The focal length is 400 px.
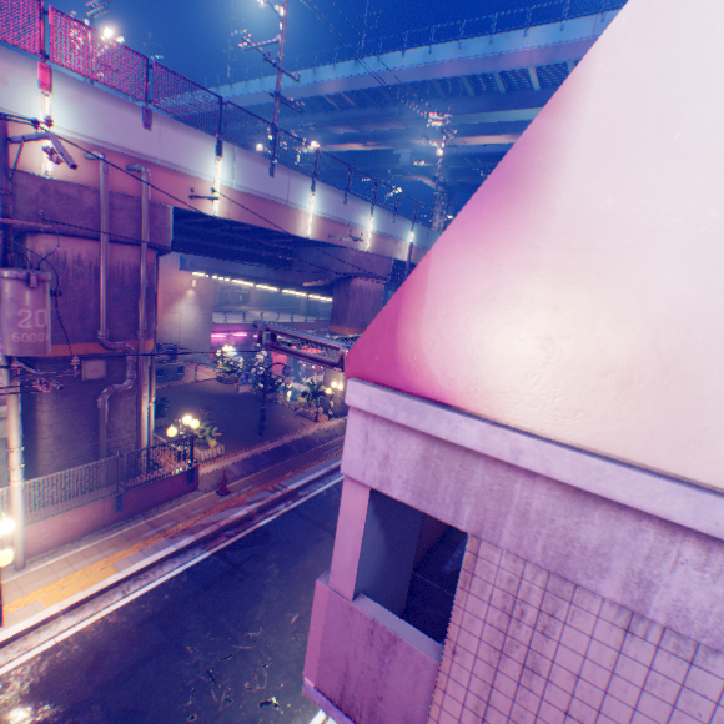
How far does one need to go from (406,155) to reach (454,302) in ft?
189

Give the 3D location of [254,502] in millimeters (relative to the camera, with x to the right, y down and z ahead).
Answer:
(-3684, 4799, 13627)

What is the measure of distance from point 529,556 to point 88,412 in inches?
510

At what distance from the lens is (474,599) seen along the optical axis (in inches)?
104

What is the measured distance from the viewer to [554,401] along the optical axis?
2.25m

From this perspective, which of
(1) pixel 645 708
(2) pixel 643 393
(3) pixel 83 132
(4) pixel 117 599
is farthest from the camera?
(3) pixel 83 132

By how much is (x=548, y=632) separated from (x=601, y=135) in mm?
2783

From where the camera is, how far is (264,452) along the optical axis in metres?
16.8

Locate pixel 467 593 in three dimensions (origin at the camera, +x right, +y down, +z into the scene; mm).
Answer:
(704, 1542, 2664)

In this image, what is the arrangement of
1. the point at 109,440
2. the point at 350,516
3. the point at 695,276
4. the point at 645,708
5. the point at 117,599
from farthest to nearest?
the point at 109,440
the point at 117,599
the point at 350,516
the point at 645,708
the point at 695,276

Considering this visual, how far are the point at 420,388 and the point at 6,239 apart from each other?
8.93m

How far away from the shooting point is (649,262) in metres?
1.96

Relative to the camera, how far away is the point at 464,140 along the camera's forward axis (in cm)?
4150

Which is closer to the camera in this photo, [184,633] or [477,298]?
[477,298]

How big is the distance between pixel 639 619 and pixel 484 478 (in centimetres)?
102

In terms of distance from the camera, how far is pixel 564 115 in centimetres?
209

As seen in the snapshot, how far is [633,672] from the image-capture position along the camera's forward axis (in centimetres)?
217

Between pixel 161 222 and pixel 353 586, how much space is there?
12178mm

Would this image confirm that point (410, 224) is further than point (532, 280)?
Yes

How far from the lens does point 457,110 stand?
3583 cm

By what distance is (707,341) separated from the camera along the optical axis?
187 cm

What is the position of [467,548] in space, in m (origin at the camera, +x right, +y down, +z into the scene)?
(0.69, 1.23, 2.63)
